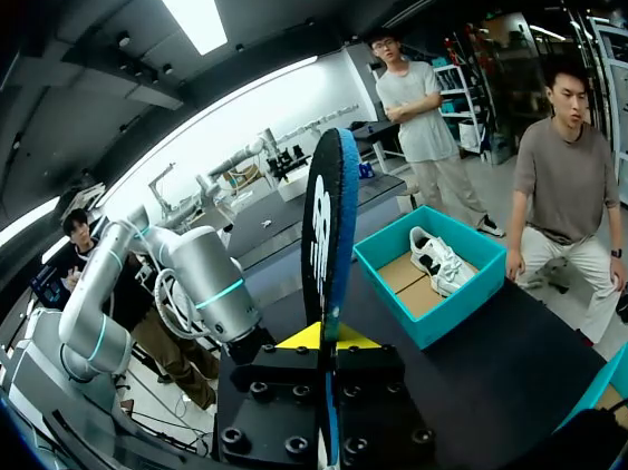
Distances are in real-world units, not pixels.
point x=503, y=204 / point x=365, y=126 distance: 2.92 m
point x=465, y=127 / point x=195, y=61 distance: 4.52 m
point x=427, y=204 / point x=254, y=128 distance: 3.78 m
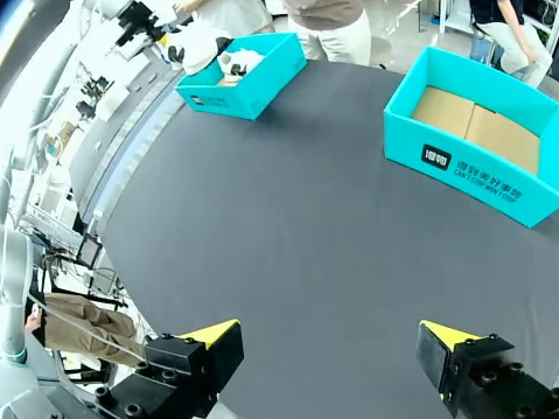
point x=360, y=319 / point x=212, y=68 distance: 1.00 m
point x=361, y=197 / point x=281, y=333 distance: 0.31 m
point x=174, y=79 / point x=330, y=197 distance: 1.32 m
